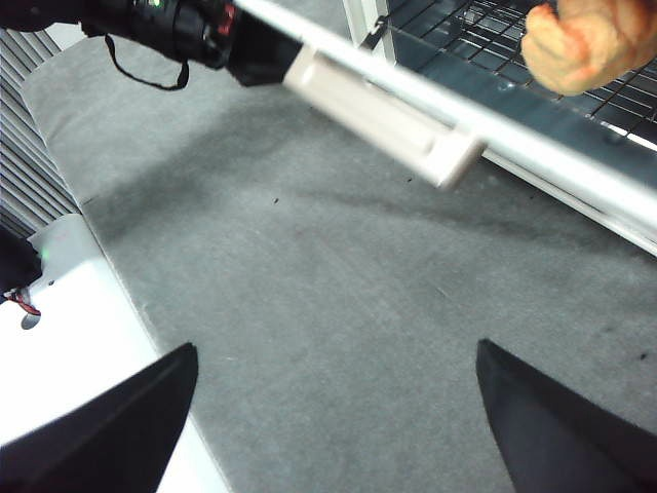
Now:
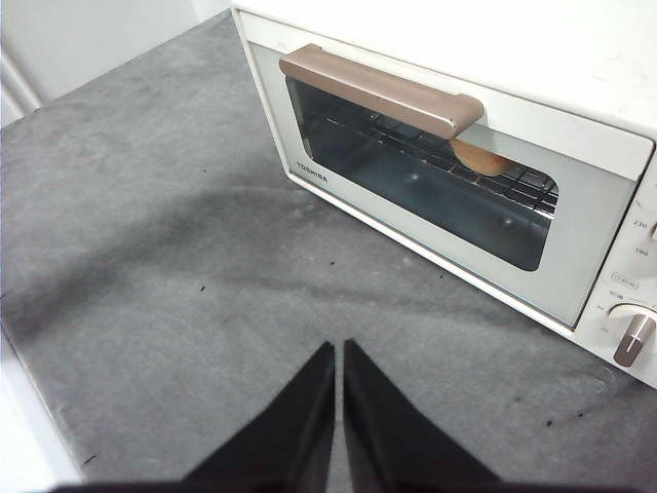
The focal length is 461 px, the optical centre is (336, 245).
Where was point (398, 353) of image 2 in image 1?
[477, 275]
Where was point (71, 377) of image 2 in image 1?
[154, 277]
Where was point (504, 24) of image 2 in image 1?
out of view
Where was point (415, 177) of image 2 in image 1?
[510, 85]
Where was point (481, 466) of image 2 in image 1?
on the gripper
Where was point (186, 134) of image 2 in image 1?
hidden
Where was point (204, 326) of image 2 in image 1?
[278, 237]
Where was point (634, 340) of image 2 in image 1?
out of view
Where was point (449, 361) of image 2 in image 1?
[533, 285]
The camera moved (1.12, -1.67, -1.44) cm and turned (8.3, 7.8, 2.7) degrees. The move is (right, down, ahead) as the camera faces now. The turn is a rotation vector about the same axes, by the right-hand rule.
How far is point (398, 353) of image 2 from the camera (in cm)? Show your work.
In image 1: (477, 275)
Lens distortion: small
Without the rotation = (477, 275) rotated by (-8.3, -7.8, -2.7) degrees = (415, 336)
Parallax in x = 415 − 398 = 17 px
Pixels from centre = 415 − 336 = 79 px
Depth = (focal length × move right − pixels from centre × move ahead) / parallax = (461 × 1.12 − 79 × (-1.44)) / 17 = (516.32 − (-113.76)) / 17 = 630.08 / 17 = 37.1 cm
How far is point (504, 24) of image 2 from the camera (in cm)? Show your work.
In image 1: out of view, so can't triangulate
Estimated depth ≈ 23.3 cm
